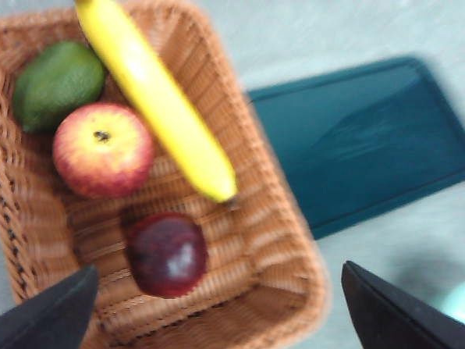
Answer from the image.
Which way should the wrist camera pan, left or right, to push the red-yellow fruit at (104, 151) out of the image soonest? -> right
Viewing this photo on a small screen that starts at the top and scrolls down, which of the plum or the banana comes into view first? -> the banana
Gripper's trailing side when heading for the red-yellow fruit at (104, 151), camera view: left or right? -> right
